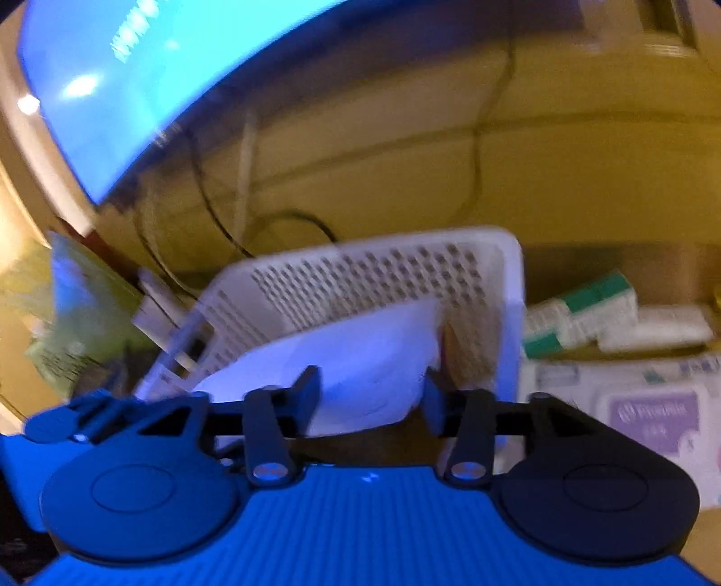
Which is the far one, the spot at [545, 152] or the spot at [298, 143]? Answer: the spot at [298, 143]
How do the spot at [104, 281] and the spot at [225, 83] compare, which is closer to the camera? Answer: the spot at [225, 83]
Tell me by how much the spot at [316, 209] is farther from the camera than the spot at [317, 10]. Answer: 20.5 cm
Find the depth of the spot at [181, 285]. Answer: 55.5 cm
